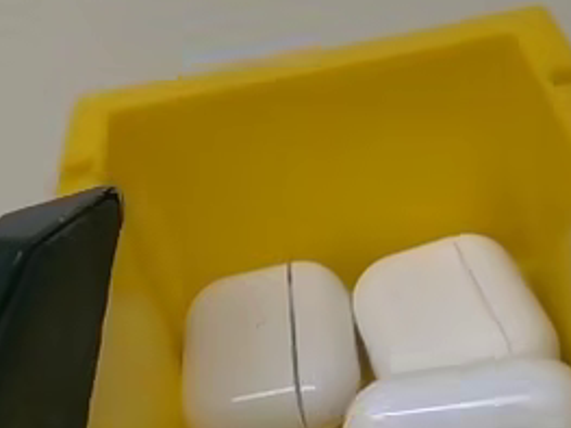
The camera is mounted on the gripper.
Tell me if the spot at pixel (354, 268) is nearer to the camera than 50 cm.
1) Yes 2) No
1
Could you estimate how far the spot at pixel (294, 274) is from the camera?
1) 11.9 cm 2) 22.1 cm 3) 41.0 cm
2
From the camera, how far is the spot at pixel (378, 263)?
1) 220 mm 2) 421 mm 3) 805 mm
1
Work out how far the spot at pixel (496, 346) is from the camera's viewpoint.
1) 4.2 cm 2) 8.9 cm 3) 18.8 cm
3
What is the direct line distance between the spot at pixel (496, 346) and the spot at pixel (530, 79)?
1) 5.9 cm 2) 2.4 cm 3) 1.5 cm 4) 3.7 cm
1
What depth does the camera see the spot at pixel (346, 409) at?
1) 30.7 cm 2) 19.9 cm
2
